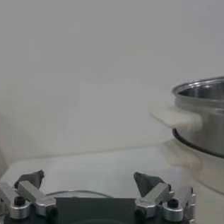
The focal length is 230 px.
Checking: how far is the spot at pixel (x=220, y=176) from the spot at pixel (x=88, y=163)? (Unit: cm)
40.4
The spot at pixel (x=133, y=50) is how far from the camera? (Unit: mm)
697
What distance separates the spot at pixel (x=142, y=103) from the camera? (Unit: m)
0.728
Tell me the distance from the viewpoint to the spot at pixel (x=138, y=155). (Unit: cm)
68.3
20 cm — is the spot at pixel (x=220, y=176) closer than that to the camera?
no
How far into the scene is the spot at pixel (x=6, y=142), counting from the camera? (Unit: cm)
73.0
